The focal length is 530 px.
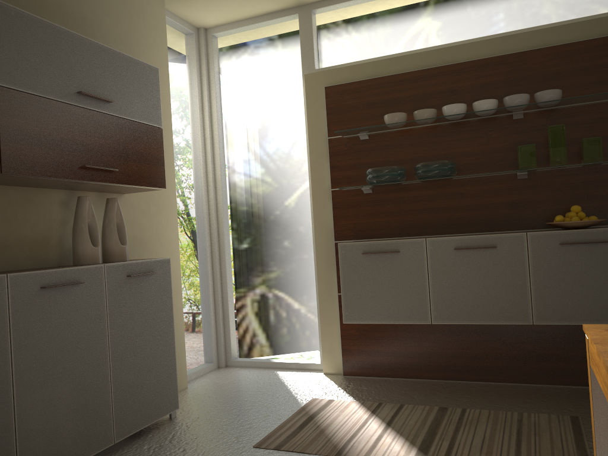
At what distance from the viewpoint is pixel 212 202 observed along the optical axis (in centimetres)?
462

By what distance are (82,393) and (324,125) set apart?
2569 mm

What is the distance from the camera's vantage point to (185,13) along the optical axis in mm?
4347

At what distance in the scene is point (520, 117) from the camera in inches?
140

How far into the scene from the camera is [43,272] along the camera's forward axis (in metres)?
2.48

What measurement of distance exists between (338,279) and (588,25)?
2.43m

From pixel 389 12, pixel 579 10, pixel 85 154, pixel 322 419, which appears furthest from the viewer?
pixel 389 12

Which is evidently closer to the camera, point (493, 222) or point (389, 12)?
point (493, 222)

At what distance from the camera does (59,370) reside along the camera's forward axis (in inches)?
99.5

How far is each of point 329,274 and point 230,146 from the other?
4.76 ft

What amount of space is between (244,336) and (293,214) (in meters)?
1.16

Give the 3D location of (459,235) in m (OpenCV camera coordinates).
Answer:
(1.09, 0.05, 3.67)

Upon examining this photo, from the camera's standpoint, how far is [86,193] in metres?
3.21

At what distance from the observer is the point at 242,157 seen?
15.0ft

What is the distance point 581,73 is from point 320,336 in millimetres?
2670

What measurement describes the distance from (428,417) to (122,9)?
3.31 m

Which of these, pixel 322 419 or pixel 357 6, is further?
pixel 357 6

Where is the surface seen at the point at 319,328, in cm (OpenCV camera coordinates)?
(13, 82, 429)

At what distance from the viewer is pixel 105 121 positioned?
9.59ft

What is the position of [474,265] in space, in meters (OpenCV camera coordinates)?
(1.09, 0.24, 3.36)

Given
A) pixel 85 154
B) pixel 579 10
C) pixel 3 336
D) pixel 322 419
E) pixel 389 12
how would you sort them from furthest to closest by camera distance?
pixel 389 12
pixel 579 10
pixel 322 419
pixel 85 154
pixel 3 336

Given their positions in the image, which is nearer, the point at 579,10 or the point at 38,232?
the point at 38,232

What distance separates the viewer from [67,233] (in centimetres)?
306
